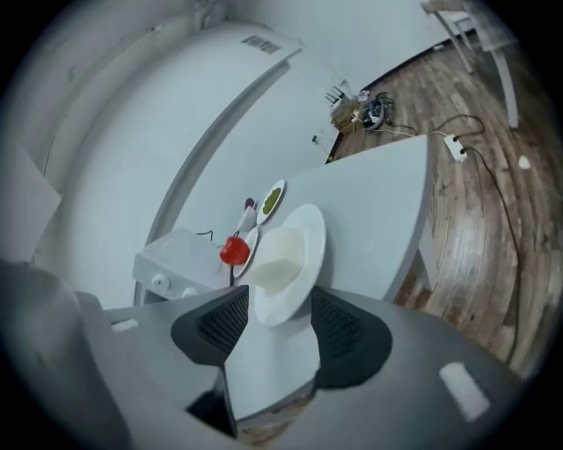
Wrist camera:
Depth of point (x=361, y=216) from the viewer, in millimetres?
About 126 millimetres.
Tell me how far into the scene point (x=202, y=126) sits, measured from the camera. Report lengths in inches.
About 39.9 inches.
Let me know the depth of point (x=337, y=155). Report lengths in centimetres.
About 161.9 centimetres.
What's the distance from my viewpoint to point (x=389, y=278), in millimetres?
About 77 millimetres.
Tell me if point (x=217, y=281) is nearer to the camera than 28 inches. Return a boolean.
True
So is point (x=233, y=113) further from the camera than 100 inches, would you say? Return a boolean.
False
